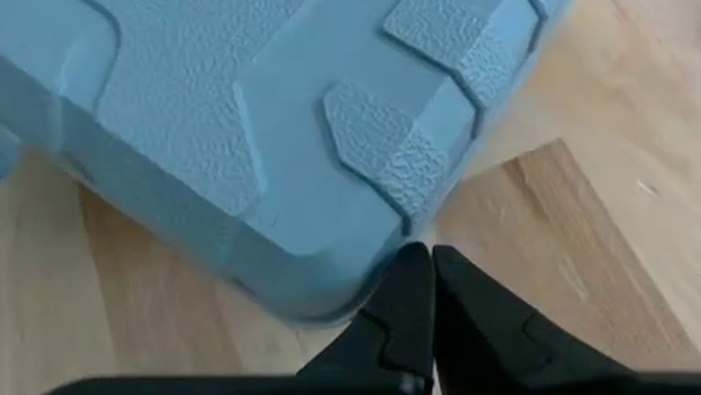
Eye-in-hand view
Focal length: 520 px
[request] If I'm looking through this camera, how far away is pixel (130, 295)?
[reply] 0.14 metres
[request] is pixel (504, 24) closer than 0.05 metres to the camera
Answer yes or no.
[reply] no
